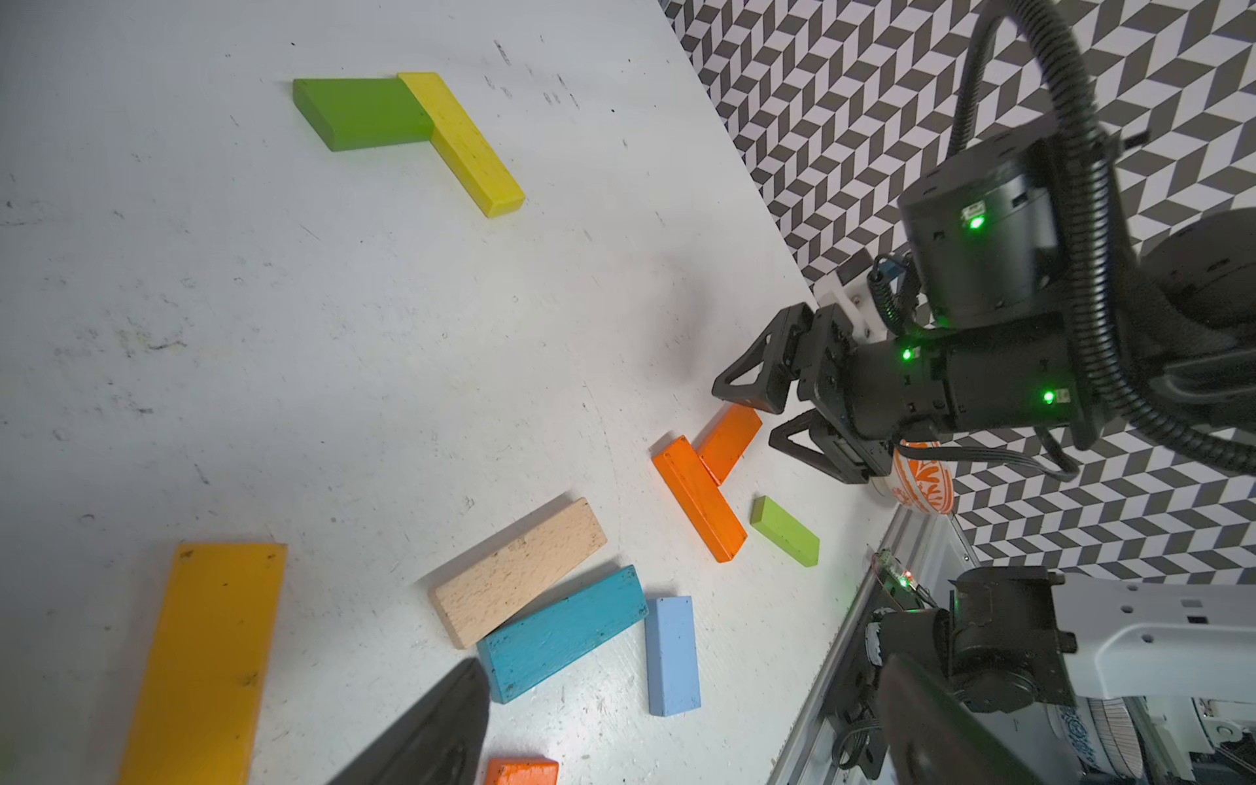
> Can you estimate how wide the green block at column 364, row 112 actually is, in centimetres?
About 3.9cm.
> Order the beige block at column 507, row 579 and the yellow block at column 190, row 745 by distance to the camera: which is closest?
The yellow block.
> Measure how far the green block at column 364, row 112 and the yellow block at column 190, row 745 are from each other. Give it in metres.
About 0.280m.
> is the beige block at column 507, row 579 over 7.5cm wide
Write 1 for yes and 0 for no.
0
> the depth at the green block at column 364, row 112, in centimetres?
About 24.7cm.
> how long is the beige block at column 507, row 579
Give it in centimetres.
About 9.1cm.
